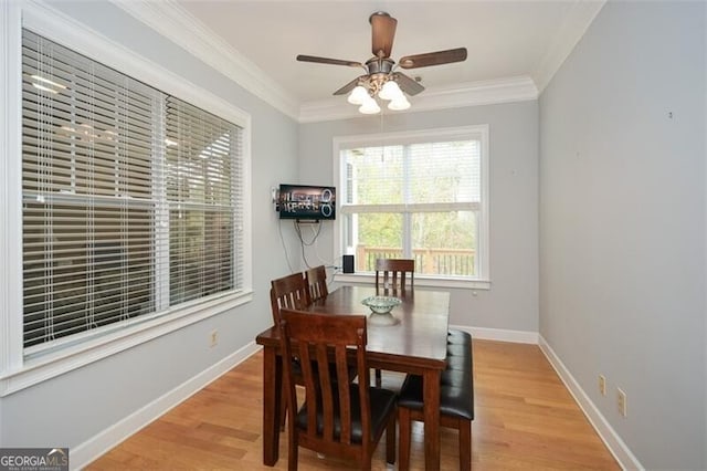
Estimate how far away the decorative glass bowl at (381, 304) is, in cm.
212.5
